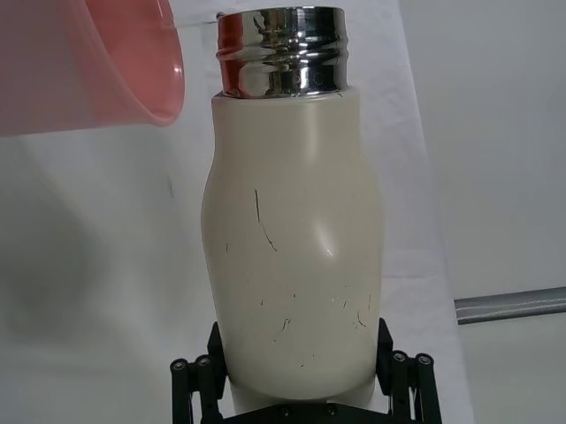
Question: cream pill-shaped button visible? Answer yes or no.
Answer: No

